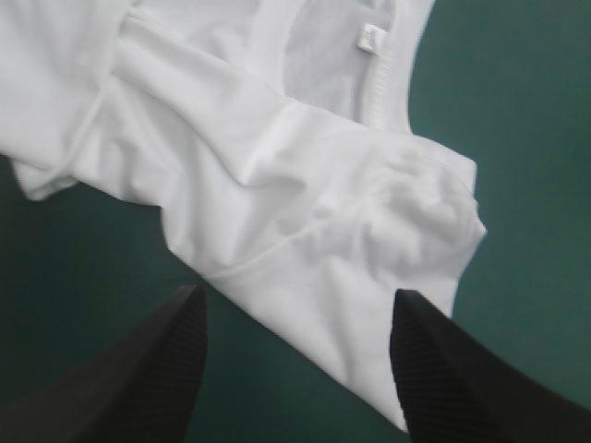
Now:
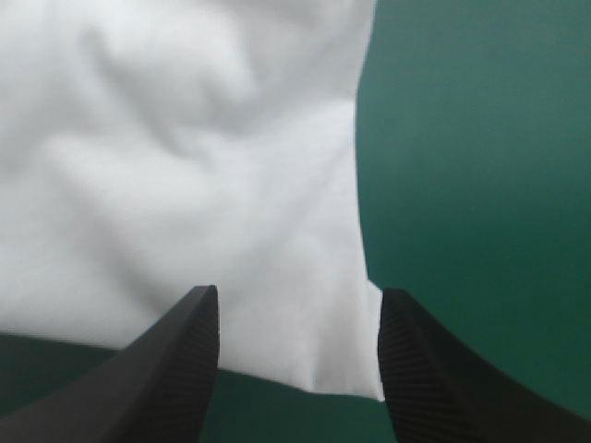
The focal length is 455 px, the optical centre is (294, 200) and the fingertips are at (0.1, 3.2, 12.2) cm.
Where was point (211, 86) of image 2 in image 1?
[403, 256]
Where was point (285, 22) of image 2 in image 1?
[441, 240]
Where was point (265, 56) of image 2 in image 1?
[429, 250]
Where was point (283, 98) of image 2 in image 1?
[429, 269]
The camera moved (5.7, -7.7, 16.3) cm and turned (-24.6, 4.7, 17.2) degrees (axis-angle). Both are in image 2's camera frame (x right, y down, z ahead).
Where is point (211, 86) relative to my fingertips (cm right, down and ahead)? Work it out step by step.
In image 1: (403, 256)
Lens distortion: small
Corrected for the turn = (403, 256) rotated by (24.6, -4.7, -17.2) degrees = (351, 28)
Parallax in x = 351 − 211 = 140 px
Pixels from centre = 351 − 294 = 57 px
Depth = (focal length × move right − pixels from centre × move ahead) ÷ parallax = (455 × 5.7 − 57 × 16.3) ÷ 140 = (2593.5 − 929.1) ÷ 140 = 1664.4 ÷ 140 = 11.9 cm
Right of the camera = (x − centre x) × depth ÷ focal length = (211 − 294) × 11.9 ÷ 455 = -2.2 cm
Down from the camera = (y − centre y) × depth ÷ focal length = (86 − 200) × 11.9 ÷ 455 = -3.0 cm
Offset = (right, down, depth) − fingertips = (-2.2, -3.0, 11.9) − (0.1, 3.2, 12.2) = (-2.3, -6.2, -0.3) cm
Between the fingers? no
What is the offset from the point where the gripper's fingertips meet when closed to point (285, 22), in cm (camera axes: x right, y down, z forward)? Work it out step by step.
In image 1: (441, 240)
Lens distortion: small
Corrected for the turn = (441, 240) rotated by (24.6, -4.7, -17.2) degrees = (385, -1)
Parallax in x = 385 − 285 = 100 px
Pixels from centre = 385 − 294 = 91 px
Depth = (focal length × move right − pixels from centre × move ahead) ÷ parallax = (455 × 5.7 − 91 × 16.3) ÷ 100 = (2593.5 − 1483.3) ÷ 100 = 1110.2 ÷ 100 = 11.1 cm
Right of the camera = (x − centre x) × depth ÷ focal length = (285 − 294) × 11.1 ÷ 455 = -0.2 cm
Down from the camera = (y − centre y) × depth ÷ focal length = (22 − 200) × 11.1 ÷ 455 = -4.3 cm
Offset = (right, down, depth) − fingertips = (-0.2, -4.3, 11.1) − (0.1, 3.2, 12.2) = (-0.3, -7.5, -1.1) cm
Between the fingers? no
